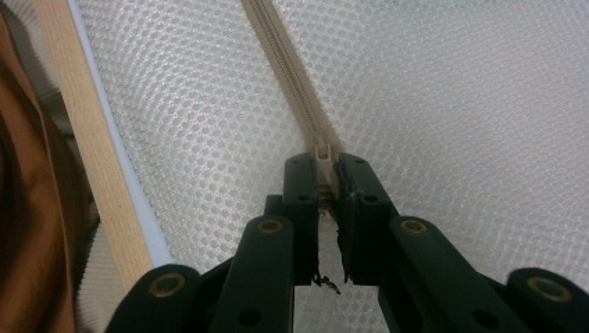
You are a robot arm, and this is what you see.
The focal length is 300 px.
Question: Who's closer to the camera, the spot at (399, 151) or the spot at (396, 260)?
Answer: Should be the spot at (396, 260).

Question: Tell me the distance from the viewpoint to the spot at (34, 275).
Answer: I'd estimate 178 mm.

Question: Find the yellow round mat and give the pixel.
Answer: I can't answer that: there isn't a yellow round mat in the photo.

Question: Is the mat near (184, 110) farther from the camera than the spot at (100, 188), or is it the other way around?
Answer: The spot at (100, 188) is farther.

